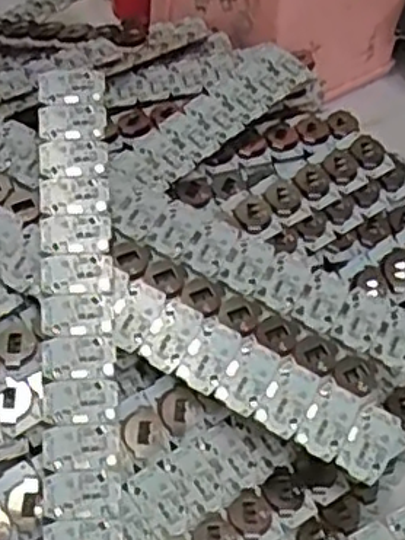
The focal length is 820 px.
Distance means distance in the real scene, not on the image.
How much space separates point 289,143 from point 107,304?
14.3 cm

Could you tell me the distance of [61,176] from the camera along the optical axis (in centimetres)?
36.0

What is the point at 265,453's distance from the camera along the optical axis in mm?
355

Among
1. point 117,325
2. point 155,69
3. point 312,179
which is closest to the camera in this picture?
point 117,325

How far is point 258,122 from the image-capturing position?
1.417ft

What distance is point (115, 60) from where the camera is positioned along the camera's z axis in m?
0.458

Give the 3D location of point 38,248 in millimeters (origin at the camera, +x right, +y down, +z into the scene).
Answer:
(-71, -9, 352)

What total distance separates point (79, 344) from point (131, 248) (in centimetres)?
5.3

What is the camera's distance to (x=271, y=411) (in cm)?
33.3

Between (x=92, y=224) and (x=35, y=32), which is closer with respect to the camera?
(x=92, y=224)

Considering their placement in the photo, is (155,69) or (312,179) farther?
(155,69)

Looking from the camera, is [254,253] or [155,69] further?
[155,69]

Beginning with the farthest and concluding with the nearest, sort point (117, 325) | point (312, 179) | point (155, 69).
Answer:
point (155, 69), point (312, 179), point (117, 325)

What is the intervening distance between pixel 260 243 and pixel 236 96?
0.092 metres

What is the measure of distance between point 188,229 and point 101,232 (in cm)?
4.2

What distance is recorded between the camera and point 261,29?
483mm

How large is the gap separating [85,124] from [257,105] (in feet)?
0.333

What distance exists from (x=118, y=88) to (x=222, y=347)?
0.178 m

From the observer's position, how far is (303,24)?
485 millimetres

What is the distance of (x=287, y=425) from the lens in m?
0.331

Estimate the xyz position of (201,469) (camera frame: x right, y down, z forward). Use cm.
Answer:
(0.0, 8.4, 34.6)

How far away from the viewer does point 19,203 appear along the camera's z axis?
0.372m

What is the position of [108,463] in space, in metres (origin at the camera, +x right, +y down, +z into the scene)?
(-0.037, 0.076, 0.320)
